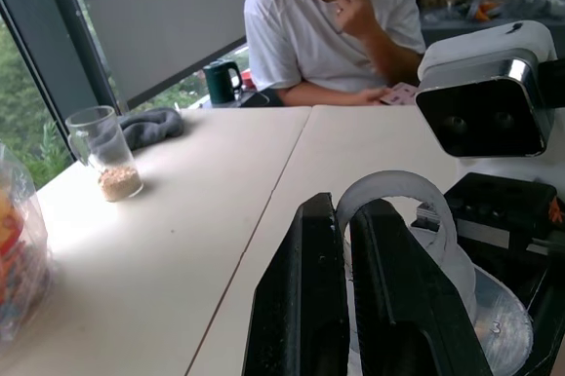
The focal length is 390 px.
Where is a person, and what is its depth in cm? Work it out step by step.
Location: (326, 22)
Edges: (245, 24), (420, 22)
Apparent span = √((420 − 245)² + (24 − 22)²) = 175 px
Real span ≈ 46.3 cm
Distance from the camera = focal length × real span ÷ apparent span = 390 × 46.3 ÷ 175 = 103.2 cm
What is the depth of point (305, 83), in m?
1.052
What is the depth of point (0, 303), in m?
0.359
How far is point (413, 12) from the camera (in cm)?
101.2
